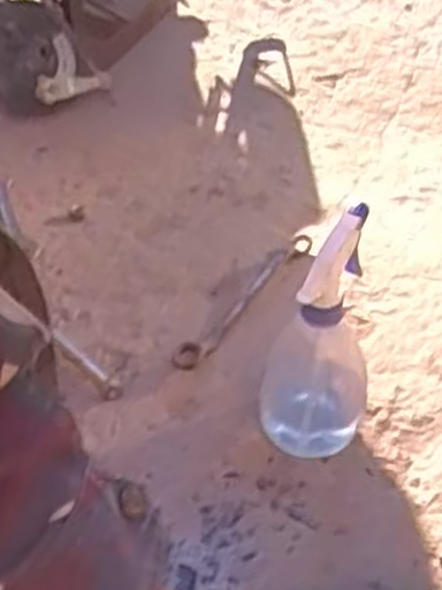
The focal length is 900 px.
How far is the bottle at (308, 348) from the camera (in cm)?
69.3
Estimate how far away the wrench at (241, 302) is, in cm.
84.0
